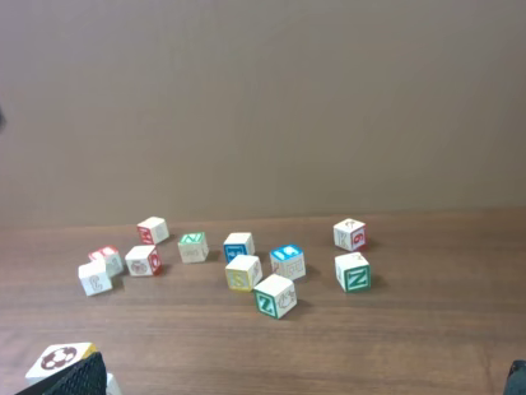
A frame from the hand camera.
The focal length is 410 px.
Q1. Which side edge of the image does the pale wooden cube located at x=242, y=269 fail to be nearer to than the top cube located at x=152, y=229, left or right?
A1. Left

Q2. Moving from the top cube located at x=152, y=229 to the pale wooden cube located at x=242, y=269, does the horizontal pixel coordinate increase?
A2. Yes

